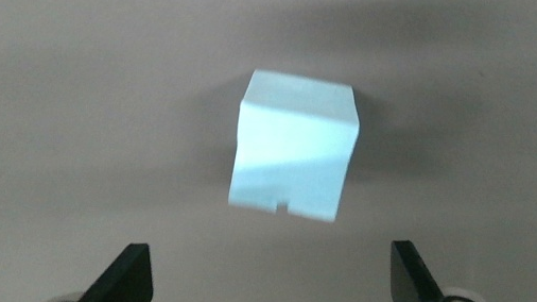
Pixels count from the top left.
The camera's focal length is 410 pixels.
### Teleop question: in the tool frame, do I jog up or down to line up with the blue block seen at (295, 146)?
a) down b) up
b) up

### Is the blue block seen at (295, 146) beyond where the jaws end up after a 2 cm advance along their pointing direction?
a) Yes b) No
a) Yes

